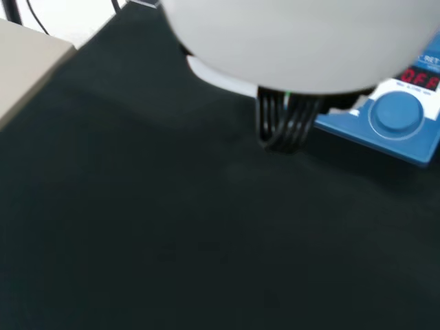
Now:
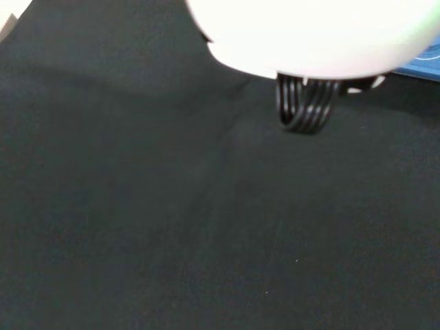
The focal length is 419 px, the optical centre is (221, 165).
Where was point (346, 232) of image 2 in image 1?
[301, 267]
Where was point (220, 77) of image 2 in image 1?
[227, 123]
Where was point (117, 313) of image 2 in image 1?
[99, 297]
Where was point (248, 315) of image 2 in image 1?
[205, 319]
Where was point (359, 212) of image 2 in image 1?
[314, 252]
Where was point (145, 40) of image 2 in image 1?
[174, 84]
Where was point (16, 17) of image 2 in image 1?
[76, 48]
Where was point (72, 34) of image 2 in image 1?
[117, 68]
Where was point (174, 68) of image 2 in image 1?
[192, 109]
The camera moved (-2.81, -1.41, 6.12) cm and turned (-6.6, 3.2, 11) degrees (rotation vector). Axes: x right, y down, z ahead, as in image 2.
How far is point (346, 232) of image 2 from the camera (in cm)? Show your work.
Same point in image 1: (301, 267)
Lens distortion: small
Without the rotation = (301, 267) rotated by (6.6, -3.2, -11) degrees = (289, 202)
Disparity in x = 289 − 346 = -57 px
Pixels from centre = 289 − 221 = 68 px
Depth = (focal length × move right − pixels from centre × move ahead) ÷ disparity = (419 × (-2.81) − 68 × 6.12) ÷ (-57) = (-1177.39 − 416.16) ÷ (-57) = -1593.55 ÷ (-57) = 28.0 cm
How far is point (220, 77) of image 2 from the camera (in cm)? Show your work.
Same point in image 1: (227, 123)
Lens distortion: small
Without the rotation = (227, 123) rotated by (6.6, -3.2, -11) degrees = (191, 76)
Disparity in x = 191 − 220 = -29 px
Pixels from centre = 191 − 221 = -30 px
Depth = (focal length × move right − pixels from centre × move ahead) ÷ disparity = (419 × (-2.81) − (-30) × 6.12) ÷ (-29) = (-1177.39 − (-183.6)) ÷ (-29) = -993.79 ÷ (-29) = 34.3 cm
